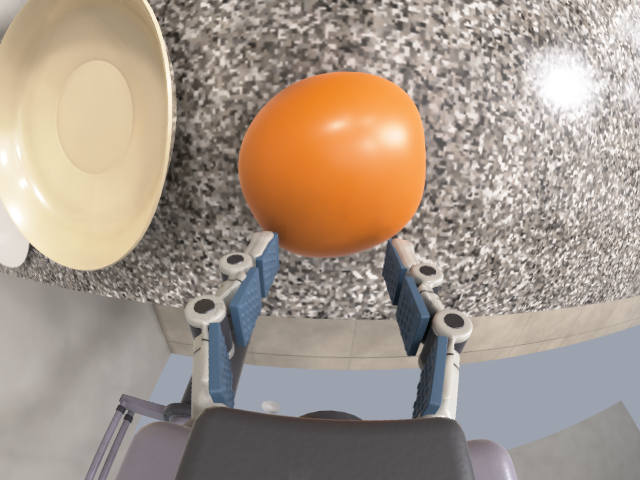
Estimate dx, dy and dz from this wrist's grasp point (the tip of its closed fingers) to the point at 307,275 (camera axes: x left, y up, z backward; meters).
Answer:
(0.017, -0.019, -0.132)

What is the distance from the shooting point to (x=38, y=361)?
2.009ft

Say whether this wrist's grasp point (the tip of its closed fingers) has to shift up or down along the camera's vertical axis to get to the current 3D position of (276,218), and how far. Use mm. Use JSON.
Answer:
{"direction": "up", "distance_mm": 25}

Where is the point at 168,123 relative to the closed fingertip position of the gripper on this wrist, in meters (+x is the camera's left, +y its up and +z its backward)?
(0.096, 0.084, -0.008)

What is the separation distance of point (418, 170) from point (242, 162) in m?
0.093

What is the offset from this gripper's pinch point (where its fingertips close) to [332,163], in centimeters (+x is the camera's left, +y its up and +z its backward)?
(0.0, 4.8, 1.7)

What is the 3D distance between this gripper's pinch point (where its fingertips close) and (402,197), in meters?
0.053

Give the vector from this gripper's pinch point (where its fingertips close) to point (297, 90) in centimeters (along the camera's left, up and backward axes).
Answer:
(1.7, 9.0, 0.7)

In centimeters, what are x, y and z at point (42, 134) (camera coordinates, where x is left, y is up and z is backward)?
(29.3, 11.1, -18.9)

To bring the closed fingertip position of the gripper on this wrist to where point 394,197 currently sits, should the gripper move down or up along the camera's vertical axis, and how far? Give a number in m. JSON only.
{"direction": "up", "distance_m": 0.036}

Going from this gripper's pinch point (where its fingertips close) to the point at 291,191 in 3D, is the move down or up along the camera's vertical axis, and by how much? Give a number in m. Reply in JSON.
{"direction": "up", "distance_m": 0.037}

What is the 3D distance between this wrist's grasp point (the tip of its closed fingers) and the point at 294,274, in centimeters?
13.6

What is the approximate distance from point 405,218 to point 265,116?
0.307ft

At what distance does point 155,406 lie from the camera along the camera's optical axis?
0.522 m

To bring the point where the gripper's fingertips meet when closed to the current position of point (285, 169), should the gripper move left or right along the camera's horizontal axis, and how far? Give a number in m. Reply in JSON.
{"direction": "left", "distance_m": 0.021}

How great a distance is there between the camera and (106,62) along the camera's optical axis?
0.562ft

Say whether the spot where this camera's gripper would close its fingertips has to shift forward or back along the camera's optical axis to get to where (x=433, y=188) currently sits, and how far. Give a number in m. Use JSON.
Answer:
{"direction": "forward", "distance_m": 0.091}

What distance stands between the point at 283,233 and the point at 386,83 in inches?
3.89

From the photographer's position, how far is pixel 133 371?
123.2cm

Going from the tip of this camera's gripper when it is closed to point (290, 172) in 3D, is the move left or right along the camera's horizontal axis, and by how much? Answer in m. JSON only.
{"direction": "left", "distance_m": 0.018}
